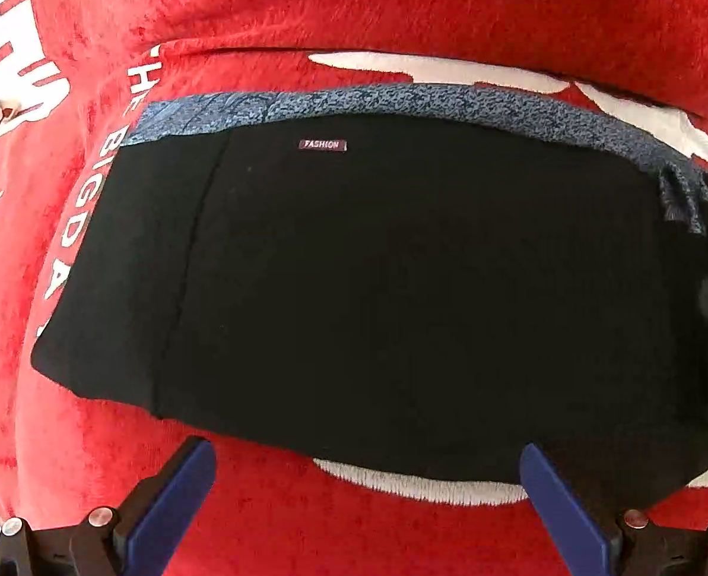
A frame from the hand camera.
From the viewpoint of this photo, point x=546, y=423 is 12.2 centimeters away.
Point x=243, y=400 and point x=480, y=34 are 26.0 centimeters apart.
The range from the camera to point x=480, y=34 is 19.5 centimeters.
